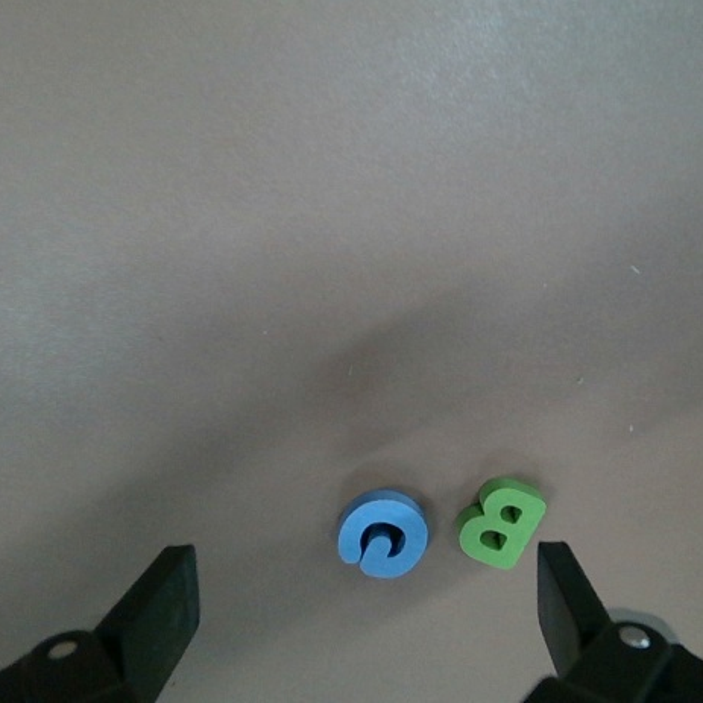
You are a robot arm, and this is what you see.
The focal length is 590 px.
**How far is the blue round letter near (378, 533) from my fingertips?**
1.9 inches

